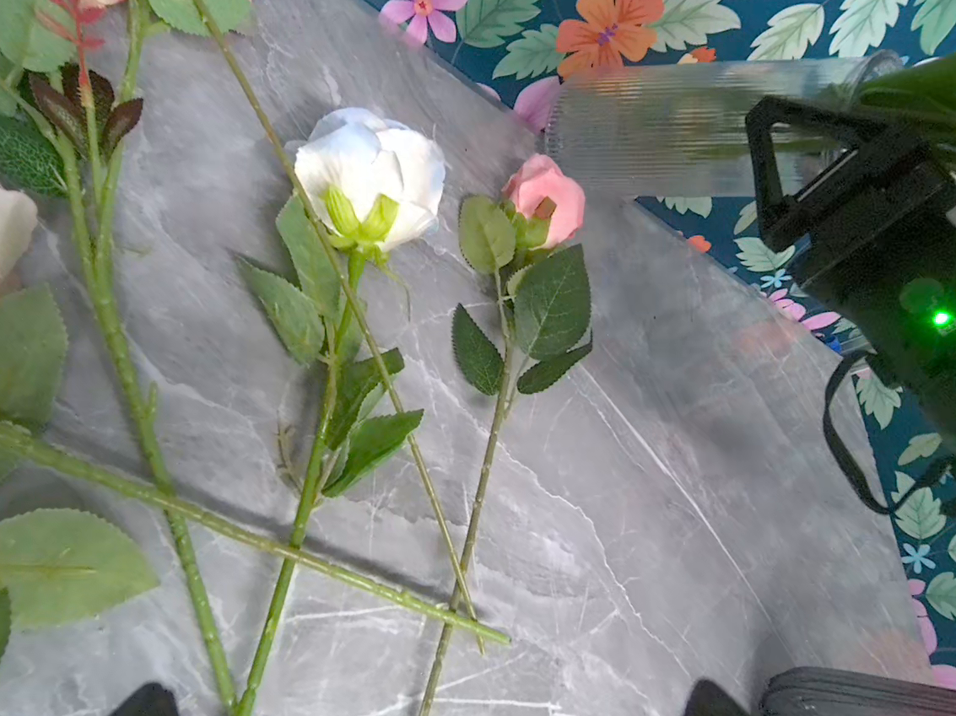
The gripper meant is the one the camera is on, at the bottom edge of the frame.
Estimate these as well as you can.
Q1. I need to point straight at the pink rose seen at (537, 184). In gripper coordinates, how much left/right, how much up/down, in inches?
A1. Go 2.4 in to the right and 1.4 in up.

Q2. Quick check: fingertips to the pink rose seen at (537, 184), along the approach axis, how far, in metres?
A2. 0.312 m or so.

